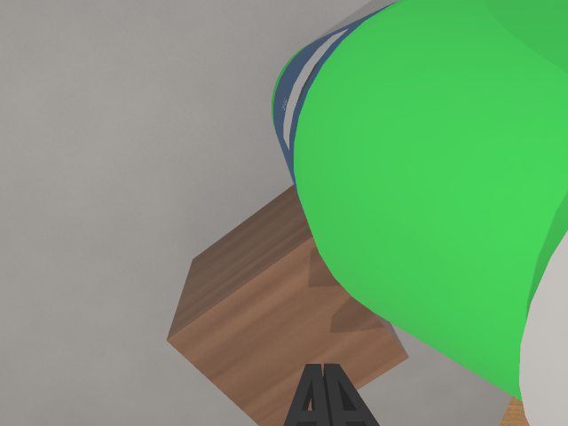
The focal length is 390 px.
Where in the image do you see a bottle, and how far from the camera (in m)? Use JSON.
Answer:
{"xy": [445, 179], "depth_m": 0.028}

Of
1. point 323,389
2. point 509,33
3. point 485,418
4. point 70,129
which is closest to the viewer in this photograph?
point 509,33

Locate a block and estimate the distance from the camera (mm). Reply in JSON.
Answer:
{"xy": [275, 315], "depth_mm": 108}

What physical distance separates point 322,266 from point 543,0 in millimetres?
80

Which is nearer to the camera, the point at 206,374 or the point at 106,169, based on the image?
the point at 206,374

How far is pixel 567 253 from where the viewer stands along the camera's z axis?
1.8 cm

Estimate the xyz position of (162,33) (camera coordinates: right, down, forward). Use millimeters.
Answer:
(-39, -58, 127)

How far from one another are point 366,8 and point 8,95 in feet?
0.397

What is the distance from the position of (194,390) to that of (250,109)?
0.126 metres

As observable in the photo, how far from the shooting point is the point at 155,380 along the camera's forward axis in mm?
173

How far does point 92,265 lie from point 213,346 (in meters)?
0.071

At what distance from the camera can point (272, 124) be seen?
0.458ft

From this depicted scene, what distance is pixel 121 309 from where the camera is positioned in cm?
16.0

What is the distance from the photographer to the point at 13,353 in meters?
0.164

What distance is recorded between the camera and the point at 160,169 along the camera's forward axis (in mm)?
142

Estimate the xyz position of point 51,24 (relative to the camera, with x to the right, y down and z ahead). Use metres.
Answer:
(-0.073, -0.059, 0.124)

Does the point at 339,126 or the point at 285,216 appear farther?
the point at 285,216

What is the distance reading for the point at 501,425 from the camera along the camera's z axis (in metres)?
1.351

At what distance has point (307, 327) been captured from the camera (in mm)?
110
